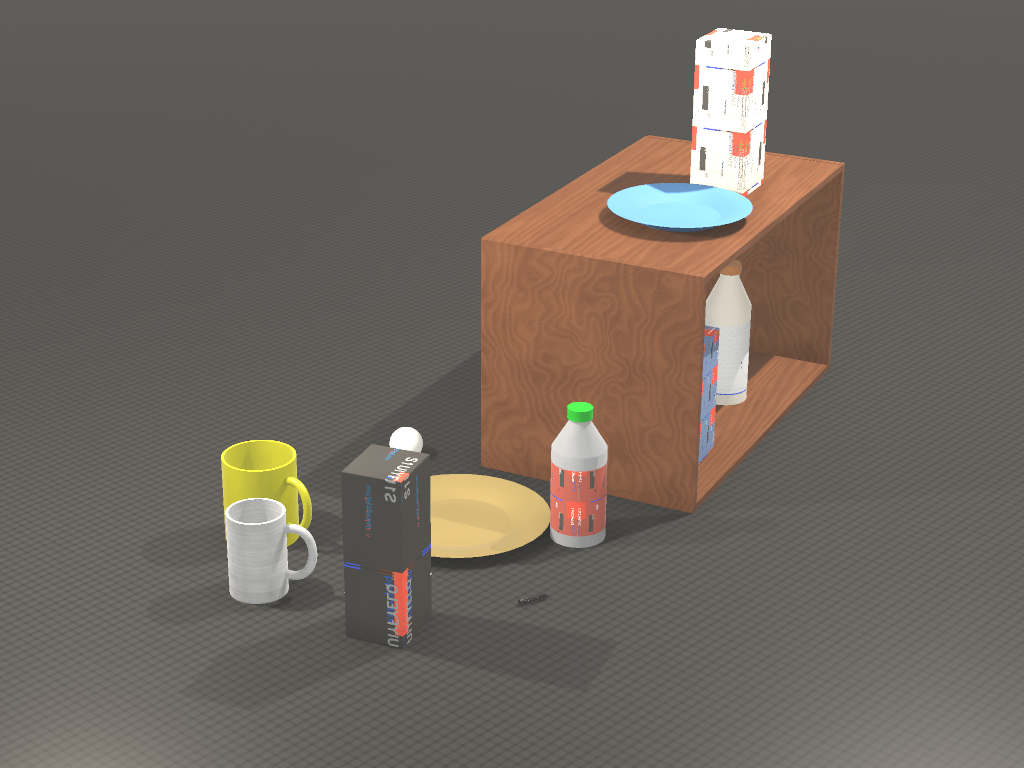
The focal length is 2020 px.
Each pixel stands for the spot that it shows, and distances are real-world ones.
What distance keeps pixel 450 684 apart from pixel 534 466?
0.503 m

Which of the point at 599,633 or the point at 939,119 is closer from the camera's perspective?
the point at 599,633

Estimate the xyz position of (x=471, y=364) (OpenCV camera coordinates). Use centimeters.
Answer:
(-5.8, -2.8, 289.6)

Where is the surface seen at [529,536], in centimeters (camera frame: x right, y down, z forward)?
(2.1, 17.9, 237.5)

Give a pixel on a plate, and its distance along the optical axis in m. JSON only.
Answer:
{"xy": [483, 515], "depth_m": 2.446}

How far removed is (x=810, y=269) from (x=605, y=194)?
1.217ft

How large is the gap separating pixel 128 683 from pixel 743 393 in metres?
1.013

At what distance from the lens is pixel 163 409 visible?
274.2 centimetres

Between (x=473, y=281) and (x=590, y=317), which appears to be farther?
(x=473, y=281)

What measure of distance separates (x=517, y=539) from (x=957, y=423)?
0.698 m

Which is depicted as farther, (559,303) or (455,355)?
(455,355)

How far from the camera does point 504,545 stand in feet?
7.731

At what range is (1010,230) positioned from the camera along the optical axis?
11.359ft

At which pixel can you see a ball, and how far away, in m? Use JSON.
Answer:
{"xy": [406, 439], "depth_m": 2.574}

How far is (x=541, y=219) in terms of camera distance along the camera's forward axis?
253.6cm

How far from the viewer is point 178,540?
239.0 cm

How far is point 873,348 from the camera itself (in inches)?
116.59

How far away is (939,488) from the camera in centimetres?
253.2

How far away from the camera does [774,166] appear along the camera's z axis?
108.34 inches
